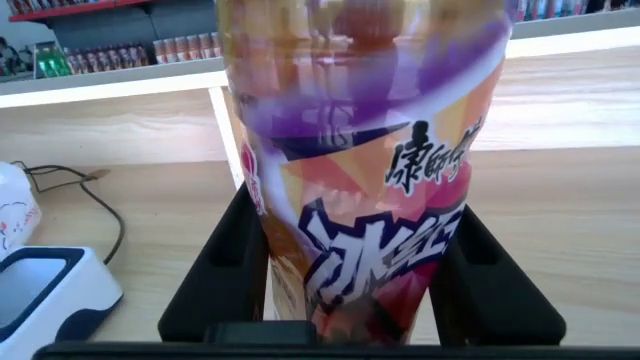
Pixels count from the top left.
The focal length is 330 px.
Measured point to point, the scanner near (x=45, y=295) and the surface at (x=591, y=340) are 40.3 cm apart.
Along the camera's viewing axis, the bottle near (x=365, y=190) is 6.9 cm out.
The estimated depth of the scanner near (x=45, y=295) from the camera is 25.0 cm.
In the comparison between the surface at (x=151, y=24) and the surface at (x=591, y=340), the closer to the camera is the surface at (x=591, y=340).
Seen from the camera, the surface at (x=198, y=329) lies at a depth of 6.5 cm.
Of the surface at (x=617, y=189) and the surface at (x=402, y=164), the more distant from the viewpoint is the surface at (x=617, y=189).
